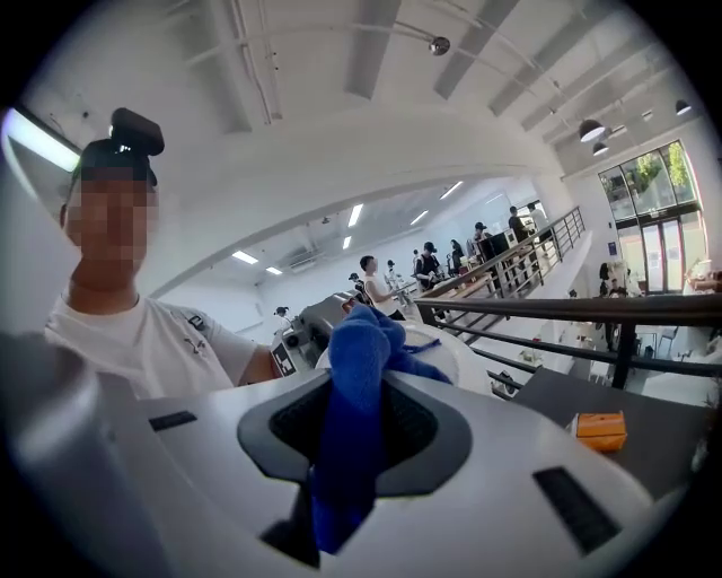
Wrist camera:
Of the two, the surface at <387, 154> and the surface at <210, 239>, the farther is the surface at <387, 154>.
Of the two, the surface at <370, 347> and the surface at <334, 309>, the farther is the surface at <334, 309>.
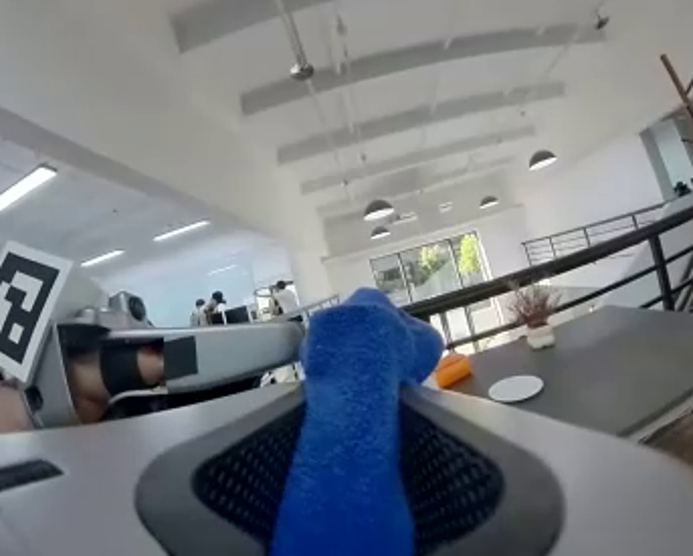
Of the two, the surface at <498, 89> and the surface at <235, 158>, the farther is the surface at <498, 89>.
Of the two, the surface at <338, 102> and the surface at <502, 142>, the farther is the surface at <502, 142>.
